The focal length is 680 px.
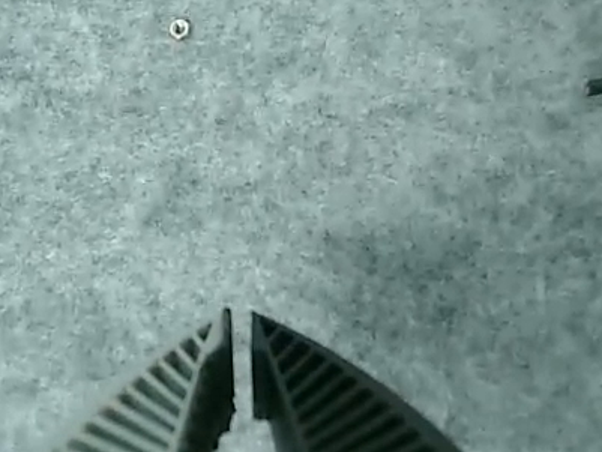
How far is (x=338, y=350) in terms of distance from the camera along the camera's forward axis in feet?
0.562

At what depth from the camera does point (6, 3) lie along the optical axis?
0.189 m

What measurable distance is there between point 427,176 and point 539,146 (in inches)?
1.16

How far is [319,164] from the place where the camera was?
0.580 feet

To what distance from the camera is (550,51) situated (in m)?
0.175

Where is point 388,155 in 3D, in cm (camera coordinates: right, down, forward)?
(2.3, -1.8, 17.5)

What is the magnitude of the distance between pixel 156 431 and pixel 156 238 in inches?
3.57

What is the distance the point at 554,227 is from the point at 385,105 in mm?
53

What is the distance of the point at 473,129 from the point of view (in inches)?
6.86

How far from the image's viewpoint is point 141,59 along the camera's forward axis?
18.4 centimetres

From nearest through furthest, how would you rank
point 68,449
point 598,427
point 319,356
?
point 68,449 → point 319,356 → point 598,427

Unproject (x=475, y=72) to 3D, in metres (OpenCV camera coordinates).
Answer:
(0.045, -0.040, 0.176)

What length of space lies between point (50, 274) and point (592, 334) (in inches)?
5.43

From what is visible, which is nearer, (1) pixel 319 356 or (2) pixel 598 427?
(1) pixel 319 356

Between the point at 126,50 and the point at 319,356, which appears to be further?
the point at 126,50

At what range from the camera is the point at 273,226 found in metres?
0.176

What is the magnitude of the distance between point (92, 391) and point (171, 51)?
9.2cm

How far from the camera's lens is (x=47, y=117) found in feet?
0.604

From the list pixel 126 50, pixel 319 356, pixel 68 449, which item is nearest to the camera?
pixel 68 449

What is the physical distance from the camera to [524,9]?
177mm

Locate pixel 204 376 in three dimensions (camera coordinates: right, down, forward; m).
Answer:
(-0.015, 0.023, 0.106)

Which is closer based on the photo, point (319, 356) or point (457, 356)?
point (319, 356)

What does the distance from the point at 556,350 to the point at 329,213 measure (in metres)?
0.065
